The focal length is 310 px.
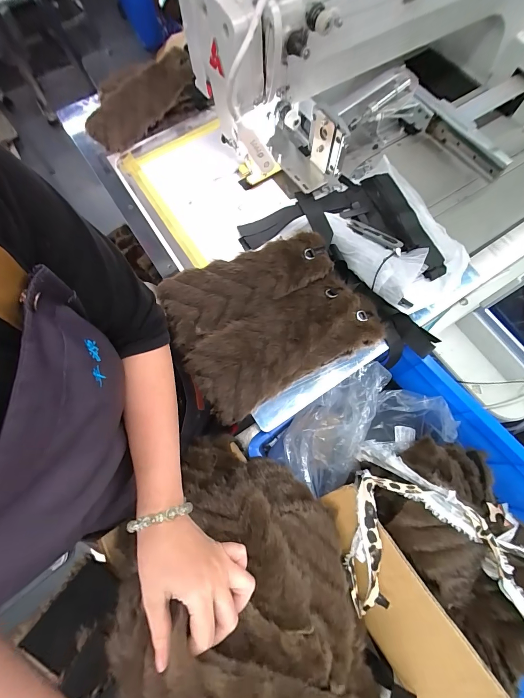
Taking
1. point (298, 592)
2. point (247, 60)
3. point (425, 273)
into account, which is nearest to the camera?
point (298, 592)

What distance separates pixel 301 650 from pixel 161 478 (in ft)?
0.739

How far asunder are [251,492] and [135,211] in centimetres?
53.8

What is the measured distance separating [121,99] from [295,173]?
1.438 ft

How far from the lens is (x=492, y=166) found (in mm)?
552

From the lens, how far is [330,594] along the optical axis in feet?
1.171

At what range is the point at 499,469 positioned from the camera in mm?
563

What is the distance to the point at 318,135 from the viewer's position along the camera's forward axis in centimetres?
54.4

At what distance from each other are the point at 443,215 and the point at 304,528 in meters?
0.600

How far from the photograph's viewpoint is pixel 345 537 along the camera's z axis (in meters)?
0.407

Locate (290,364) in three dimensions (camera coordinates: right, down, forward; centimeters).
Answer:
(4.1, 2.2, 44.6)

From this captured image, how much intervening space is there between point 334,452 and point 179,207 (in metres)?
0.596

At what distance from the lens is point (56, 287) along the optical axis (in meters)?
0.204

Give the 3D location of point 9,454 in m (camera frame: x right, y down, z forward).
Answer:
(-0.132, 0.055, 0.161)

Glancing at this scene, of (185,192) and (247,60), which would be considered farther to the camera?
(185,192)

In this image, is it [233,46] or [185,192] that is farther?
[185,192]

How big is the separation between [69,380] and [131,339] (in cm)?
10.4

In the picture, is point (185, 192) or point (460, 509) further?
point (185, 192)

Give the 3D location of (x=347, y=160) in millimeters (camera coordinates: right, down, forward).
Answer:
(173, -383, 624)

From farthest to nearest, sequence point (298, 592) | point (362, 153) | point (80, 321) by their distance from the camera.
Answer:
point (362, 153) → point (298, 592) → point (80, 321)

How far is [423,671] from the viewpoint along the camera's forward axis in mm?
388

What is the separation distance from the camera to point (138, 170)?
1.990 ft

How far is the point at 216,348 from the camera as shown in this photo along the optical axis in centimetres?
43.4
